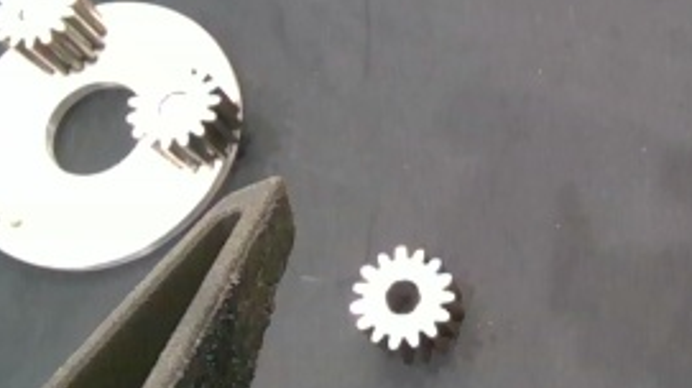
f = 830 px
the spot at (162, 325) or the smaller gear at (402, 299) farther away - The smaller gear at (402, 299).
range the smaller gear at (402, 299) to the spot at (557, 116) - 11 centimetres.
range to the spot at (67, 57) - 44 centimetres.
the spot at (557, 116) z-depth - 37 centimetres.
